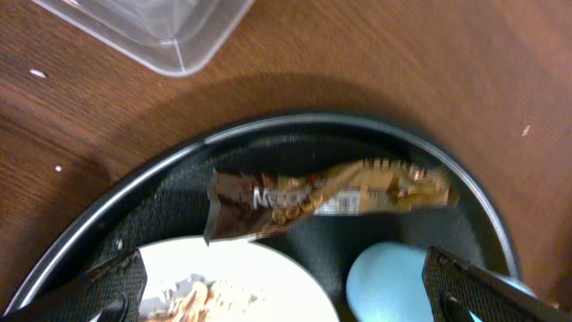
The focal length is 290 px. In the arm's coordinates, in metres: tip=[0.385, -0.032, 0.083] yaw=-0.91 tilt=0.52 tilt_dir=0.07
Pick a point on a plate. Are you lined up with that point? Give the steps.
Plate: at (256, 268)
Spot straight below the gripper: (251, 224)
Offset right in the picture: about 0.009 m
Offset up in the picture: about -0.035 m
Picture right, in the arm's axes = (cos(yaw), sin(yaw)) = (cos(-0.91), sin(-0.91)) = (0.614, -0.790)
Picture up, in the arm's axes = (-sin(yaw), cos(yaw)) = (0.790, 0.614)
Move = offset right * picture right + offset up * picture up = 0.009 * (0.614, -0.790) + (-0.035) * (0.790, 0.614) = (-0.022, -0.029) m
Target = tip + move = (0.385, -0.032) + (-0.022, -0.029) = (0.363, -0.061) m
Distance to move = sqrt((-0.022)^2 + (-0.029)^2) = 0.036 m
Lined up (within 0.02 m)? 0.036 >= 0.02, so no
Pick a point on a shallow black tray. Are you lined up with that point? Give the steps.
Shallow black tray: at (152, 209)
Spot straight below the gripper: (251, 224)
Offset right in the picture: about -0.050 m
Offset up in the picture: about 0.003 m
Picture right, in the arm's axes = (cos(yaw), sin(yaw)) = (cos(-0.91), sin(-0.91)) = (0.614, -0.790)
Picture up, in the arm's axes = (-sin(yaw), cos(yaw)) = (0.790, 0.614)
Move = offset right * picture right + offset up * picture up = -0.050 * (0.614, -0.790) + 0.003 * (0.790, 0.614) = (-0.028, 0.041) m
Target = tip + move = (0.385, -0.032) + (-0.028, 0.041) = (0.357, 0.009) m
Distance to move = sqrt((-0.028)^2 + 0.041^2) = 0.050 m
Lined up (within 0.02 m)? 0.050 >= 0.02, so no
